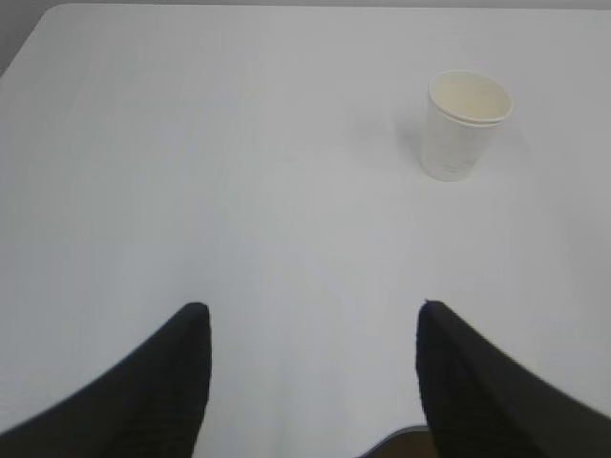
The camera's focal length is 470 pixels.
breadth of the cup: 0.07 m.
